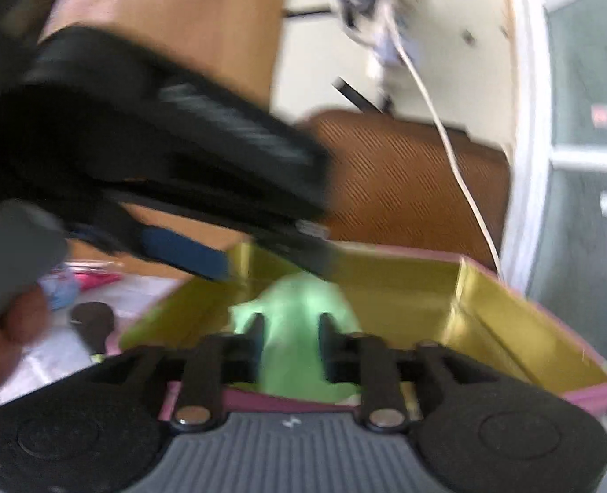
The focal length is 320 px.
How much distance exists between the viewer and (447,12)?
1.269 feet

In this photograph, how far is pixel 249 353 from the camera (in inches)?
3.57

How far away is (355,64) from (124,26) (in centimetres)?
36.7

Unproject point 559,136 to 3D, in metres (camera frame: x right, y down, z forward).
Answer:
(0.365, -0.154, 0.339)

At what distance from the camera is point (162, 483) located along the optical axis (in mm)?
36

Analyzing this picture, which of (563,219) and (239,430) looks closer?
(239,430)

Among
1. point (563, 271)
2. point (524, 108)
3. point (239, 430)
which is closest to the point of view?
point (239, 430)

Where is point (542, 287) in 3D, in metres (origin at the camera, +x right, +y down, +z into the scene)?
(0.342, 0.059, 0.374)

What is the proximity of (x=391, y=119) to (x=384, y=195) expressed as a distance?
0.11 metres

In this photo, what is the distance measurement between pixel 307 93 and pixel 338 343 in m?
0.41

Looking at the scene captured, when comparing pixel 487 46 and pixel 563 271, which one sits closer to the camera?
pixel 563 271

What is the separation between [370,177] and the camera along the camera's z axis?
0.43 meters

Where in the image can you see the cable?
(449, 146)

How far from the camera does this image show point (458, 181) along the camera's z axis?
0.43 metres

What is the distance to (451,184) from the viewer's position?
0.43 m

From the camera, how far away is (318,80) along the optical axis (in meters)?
0.42

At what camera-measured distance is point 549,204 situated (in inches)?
14.57

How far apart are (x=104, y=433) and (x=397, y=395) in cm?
6.0
